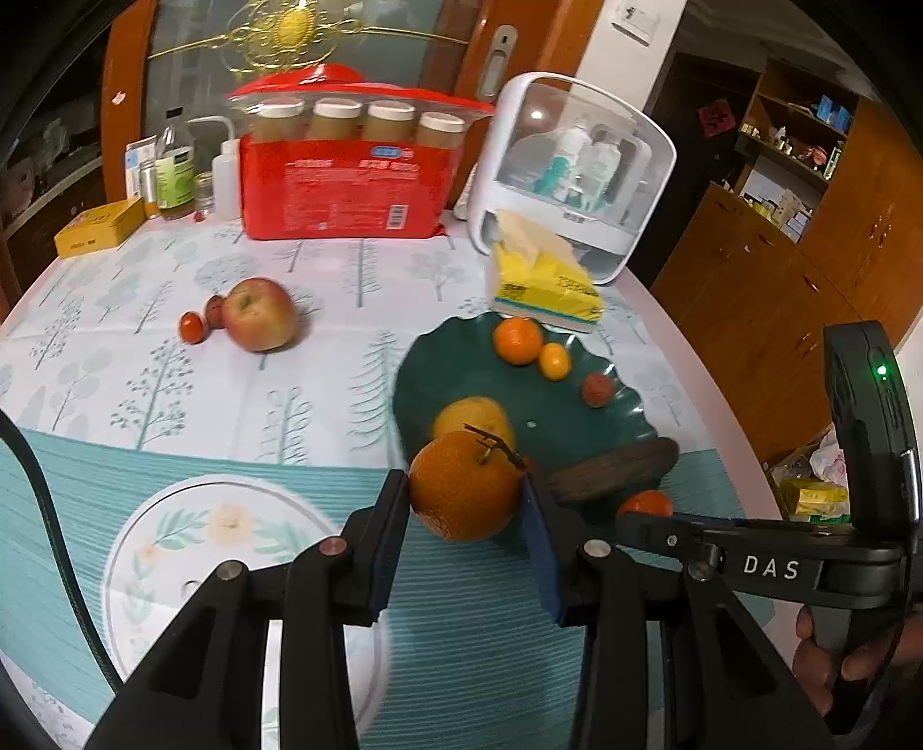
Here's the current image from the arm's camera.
Question: If the fingers spread to 70 millimeters, is the small orange fruit at (517, 340) too wide for them?
Answer: Nope

Question: For the yellow tissue pack at (536, 277) to reach the location of the small orange fruit at (517, 340), what distances along the camera's left/right, up/down and forward/back are needed?
Answer: Left by 33 millimeters, then down by 80 millimeters, then back by 55 millimeters

